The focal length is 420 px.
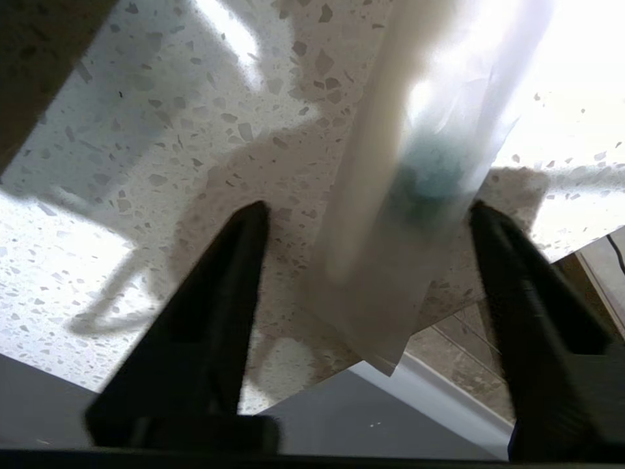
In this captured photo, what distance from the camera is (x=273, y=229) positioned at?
5.39 inches

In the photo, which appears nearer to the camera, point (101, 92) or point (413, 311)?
point (101, 92)

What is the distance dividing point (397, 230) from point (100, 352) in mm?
142

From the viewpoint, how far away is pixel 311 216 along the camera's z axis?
133mm

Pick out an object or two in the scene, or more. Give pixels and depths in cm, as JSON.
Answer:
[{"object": "wrapped toothbrush", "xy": [368, 163], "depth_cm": 11.8}]

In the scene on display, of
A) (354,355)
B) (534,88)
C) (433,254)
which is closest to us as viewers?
(534,88)

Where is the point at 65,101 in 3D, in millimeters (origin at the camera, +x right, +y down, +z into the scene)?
(-63, -34, 113)

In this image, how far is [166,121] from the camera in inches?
4.50

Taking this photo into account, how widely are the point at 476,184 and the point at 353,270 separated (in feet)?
0.161

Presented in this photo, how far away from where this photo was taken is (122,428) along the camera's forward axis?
0.071 m

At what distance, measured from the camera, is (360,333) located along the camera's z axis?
0.539ft

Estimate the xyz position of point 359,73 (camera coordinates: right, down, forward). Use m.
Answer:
(0.012, -0.039, 0.104)

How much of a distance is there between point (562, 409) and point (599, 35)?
83 millimetres

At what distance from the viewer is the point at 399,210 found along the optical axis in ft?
0.415

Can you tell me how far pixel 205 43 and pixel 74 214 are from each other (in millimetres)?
72

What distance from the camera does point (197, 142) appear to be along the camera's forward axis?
11.8cm

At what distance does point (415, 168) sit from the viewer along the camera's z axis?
11.7 centimetres

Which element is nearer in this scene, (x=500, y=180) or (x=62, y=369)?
(x=500, y=180)
